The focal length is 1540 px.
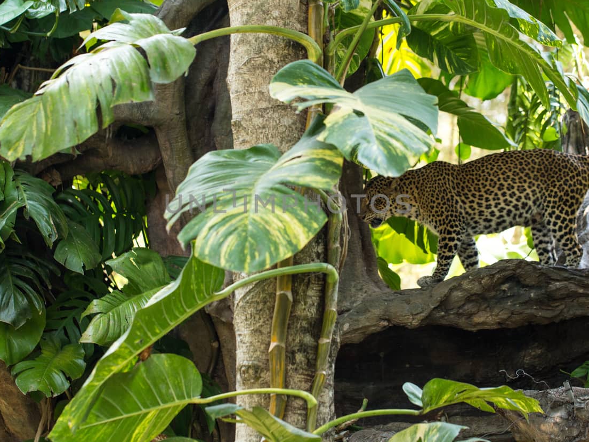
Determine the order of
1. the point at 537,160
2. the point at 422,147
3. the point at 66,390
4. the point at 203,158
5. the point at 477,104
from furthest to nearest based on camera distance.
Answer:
1. the point at 477,104
2. the point at 537,160
3. the point at 66,390
4. the point at 203,158
5. the point at 422,147

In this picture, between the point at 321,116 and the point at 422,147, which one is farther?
the point at 321,116

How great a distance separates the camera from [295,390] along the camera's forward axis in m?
4.01

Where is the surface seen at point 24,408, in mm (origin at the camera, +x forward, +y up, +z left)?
(7830, -956, 1374)

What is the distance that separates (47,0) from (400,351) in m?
2.65

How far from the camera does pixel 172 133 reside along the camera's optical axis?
26.0ft

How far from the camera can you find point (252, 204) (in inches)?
132

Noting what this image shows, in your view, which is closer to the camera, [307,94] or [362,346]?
[307,94]

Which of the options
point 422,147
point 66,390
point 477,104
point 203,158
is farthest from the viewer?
point 477,104

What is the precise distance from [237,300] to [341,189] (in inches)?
182

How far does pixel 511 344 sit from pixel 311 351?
392 cm

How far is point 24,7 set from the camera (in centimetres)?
676

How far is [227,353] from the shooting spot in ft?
26.3

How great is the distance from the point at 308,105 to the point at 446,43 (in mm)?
5603

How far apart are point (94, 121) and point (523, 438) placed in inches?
103

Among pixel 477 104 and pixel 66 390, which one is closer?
pixel 66 390

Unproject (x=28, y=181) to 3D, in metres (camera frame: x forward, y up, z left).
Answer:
(7.09, 0.18, 1.23)

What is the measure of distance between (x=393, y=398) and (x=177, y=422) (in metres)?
1.18

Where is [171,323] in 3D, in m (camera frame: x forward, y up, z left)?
(3.86, -0.26, 0.31)

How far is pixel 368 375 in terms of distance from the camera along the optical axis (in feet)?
26.7

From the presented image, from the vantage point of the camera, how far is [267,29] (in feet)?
13.9

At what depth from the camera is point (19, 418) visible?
25.9 feet

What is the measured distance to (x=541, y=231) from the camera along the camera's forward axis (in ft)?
31.0
